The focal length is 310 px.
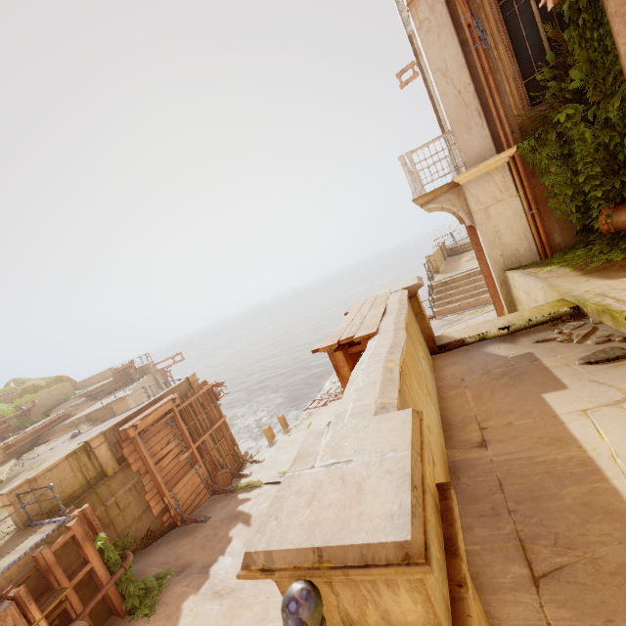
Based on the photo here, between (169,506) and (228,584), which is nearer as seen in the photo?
(228,584)

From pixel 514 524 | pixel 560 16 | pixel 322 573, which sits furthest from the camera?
pixel 560 16

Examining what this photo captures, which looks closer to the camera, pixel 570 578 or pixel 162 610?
pixel 570 578

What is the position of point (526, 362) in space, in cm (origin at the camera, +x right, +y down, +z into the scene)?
(242, 56, 354)

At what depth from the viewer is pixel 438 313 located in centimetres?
1434

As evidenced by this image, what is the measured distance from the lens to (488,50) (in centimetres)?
644

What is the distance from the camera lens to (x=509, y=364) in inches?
144

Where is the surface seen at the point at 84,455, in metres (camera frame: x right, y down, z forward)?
(-7.80, 4.86, 10.69)

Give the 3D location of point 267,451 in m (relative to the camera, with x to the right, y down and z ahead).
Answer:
(-2.52, 7.68, 17.36)

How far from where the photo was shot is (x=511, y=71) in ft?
21.4

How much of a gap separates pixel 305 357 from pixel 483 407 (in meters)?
46.3

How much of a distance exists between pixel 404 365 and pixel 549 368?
2037mm

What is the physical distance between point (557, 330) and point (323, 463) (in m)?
3.94

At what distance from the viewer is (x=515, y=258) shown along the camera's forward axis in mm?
7219

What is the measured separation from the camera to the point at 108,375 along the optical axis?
1451 inches

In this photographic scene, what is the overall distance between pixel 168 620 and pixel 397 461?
35.6ft

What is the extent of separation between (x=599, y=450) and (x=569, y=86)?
650 cm

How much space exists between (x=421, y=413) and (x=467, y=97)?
8.08 m

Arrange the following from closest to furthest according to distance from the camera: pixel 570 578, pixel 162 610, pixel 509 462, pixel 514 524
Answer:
pixel 570 578
pixel 514 524
pixel 509 462
pixel 162 610

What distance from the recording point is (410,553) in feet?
2.43

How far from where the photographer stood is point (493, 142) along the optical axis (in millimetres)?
6824

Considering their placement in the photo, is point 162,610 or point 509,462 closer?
point 509,462

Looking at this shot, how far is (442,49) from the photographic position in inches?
269
